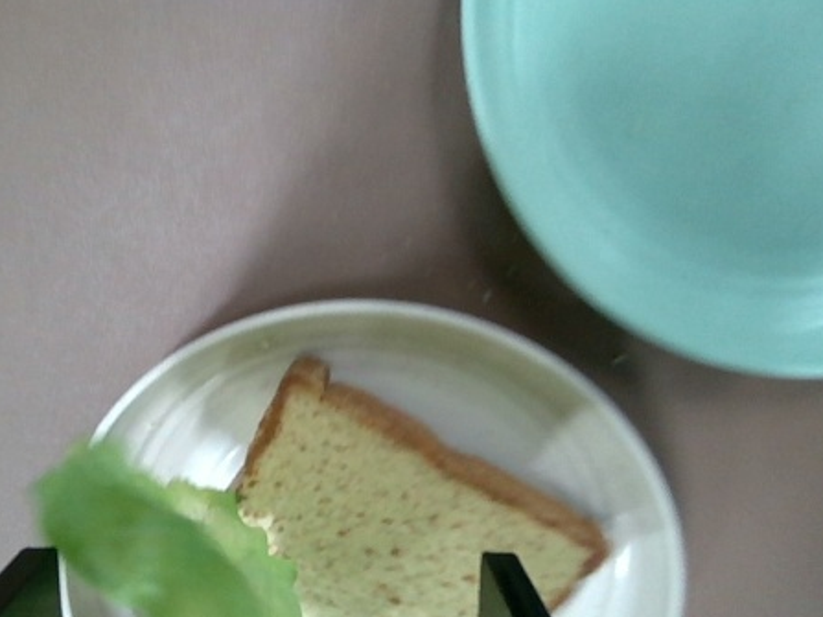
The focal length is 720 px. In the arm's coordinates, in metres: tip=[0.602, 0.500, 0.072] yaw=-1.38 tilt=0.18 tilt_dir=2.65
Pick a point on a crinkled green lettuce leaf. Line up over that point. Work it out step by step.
Crinkled green lettuce leaf: at (170, 549)
Spot straight below the gripper: (306, 467)
Error right in the image ~ -0.023 m
Error up in the image ~ 0.009 m, ignoring height (the point only appears below the landing spot because of the viewpoint)
Image right, in the arm's axes = (cos(yaw), sin(yaw)) = (cos(-1.38), sin(-1.38)) = (0.190, -0.982)
Image up, in the arm's axes = (-sin(yaw), cos(yaw)) = (0.982, 0.190)
Move = error right * image right + error up * image up = -0.023 * (0.190, -0.982) + 0.009 * (0.982, 0.190) = (0.004, 0.024) m
Target = tip + move = (0.602, 0.500) + (0.004, 0.024) = (0.606, 0.524) m
Distance to move = sqrt(0.004**2 + 0.024**2) = 0.024 m
Lined up to begin with (within 0.02 m)? 0.024 >= 0.02, so no
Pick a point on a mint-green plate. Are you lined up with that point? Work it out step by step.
Mint-green plate: at (685, 34)
Spot straight below the gripper: (306, 467)
Error right in the image ~ 0.104 m
Error up in the image ~ 0.123 m
Image right, in the arm's axes = (cos(yaw), sin(yaw)) = (cos(-1.38), sin(-1.38)) = (0.190, -0.982)
Image up, in the arm's axes = (-sin(yaw), cos(yaw)) = (0.982, 0.190)
Move = error right * image right + error up * image up = 0.104 * (0.190, -0.982) + 0.123 * (0.982, 0.190) = (0.141, -0.079) m
Target = tip + move = (0.602, 0.500) + (0.141, -0.079) = (0.743, 0.421) m
Distance to move = sqrt(0.141**2 + (-0.079)**2) = 0.162 m
Lined up (within 0.02 m)? 0.162 >= 0.02, so no
